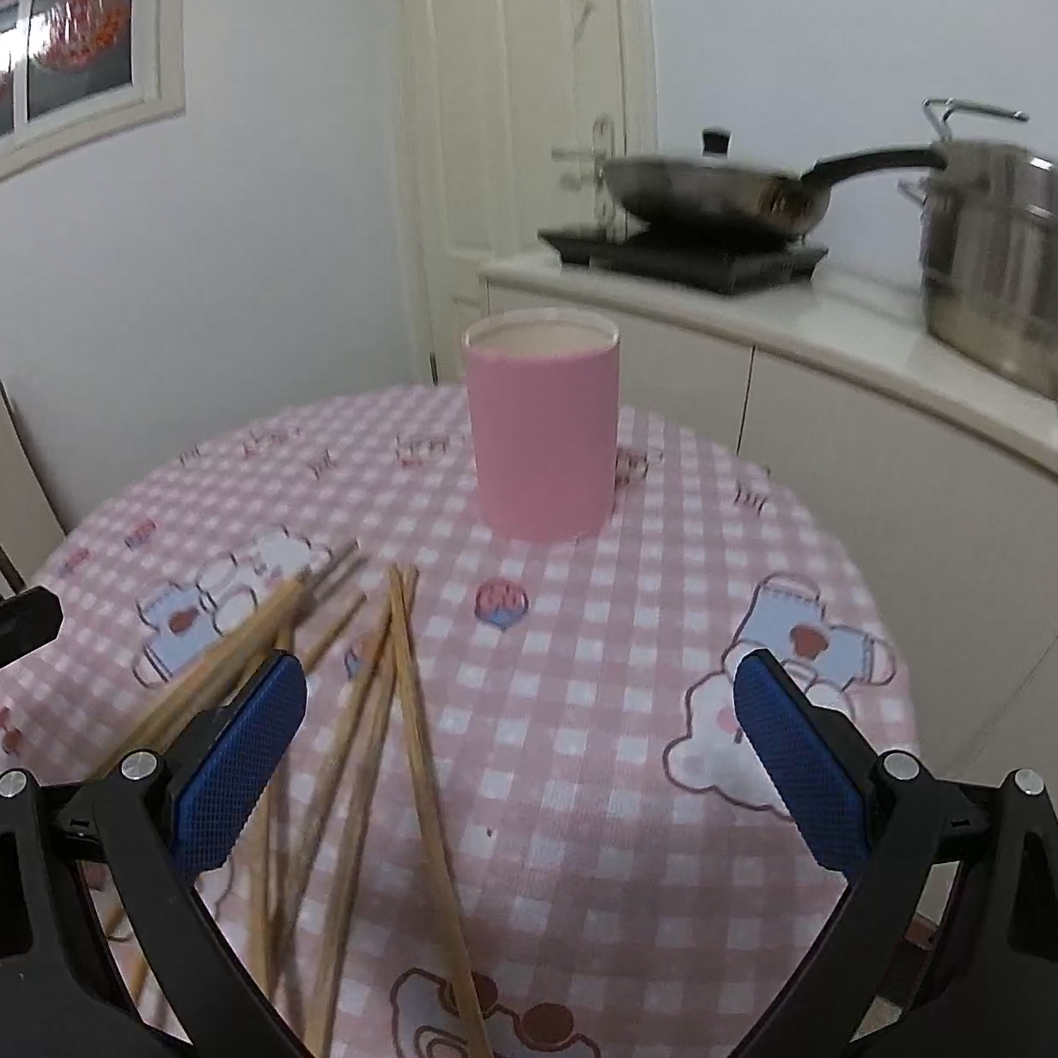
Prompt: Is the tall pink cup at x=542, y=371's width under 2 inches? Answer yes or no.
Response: No.

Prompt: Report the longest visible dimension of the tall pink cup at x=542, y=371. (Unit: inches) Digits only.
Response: 5.3

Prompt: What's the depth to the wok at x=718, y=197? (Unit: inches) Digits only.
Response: 19.5

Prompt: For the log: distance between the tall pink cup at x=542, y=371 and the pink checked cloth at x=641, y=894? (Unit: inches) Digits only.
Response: 8.5

